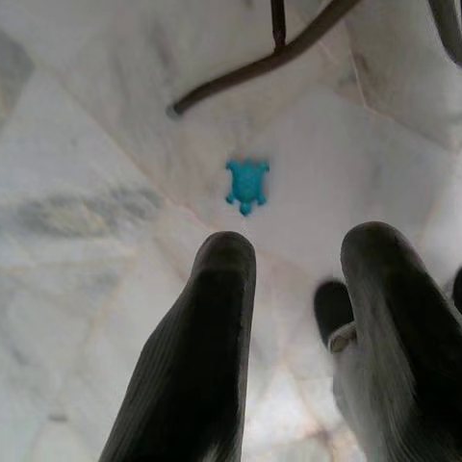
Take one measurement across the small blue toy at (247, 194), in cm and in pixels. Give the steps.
Physical size ≈ 9.7 cm
Edges: (247, 158), (247, 216)
Size in the image = 216 − 158 = 58 px
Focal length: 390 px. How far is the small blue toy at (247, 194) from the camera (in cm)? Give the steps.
Depth = focal length × physical size ÷ size in the image = 390 × 9.7 ÷ 58 = 65.2 cm
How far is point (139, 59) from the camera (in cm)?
67.3
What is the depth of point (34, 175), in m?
0.682
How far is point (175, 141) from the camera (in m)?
0.662
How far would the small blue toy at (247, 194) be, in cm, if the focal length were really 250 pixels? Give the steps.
Depth = focal length × physical size ÷ size in the image = 250 × 9.7 ÷ 58 = 41.8 cm
